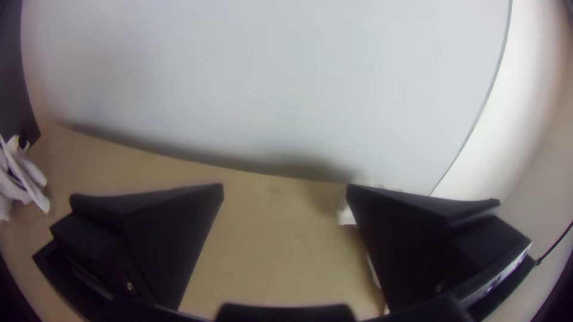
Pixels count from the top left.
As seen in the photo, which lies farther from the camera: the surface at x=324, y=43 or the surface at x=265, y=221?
surface at x=324, y=43
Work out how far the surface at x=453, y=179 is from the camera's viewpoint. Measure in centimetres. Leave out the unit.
60.6
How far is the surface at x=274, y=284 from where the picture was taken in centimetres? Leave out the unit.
24.4
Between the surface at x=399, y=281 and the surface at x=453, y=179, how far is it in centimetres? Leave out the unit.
83.8
